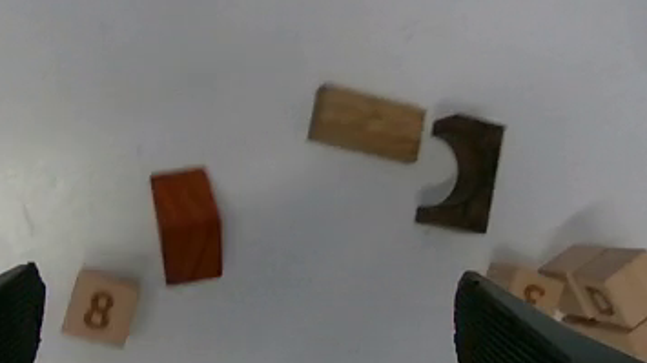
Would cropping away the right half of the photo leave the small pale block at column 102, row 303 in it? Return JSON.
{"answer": "yes"}

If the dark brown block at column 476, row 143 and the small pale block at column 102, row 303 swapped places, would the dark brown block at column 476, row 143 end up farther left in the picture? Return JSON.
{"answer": "yes"}

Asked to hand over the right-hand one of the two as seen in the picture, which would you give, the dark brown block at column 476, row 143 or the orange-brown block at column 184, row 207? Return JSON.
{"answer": "the dark brown block"}

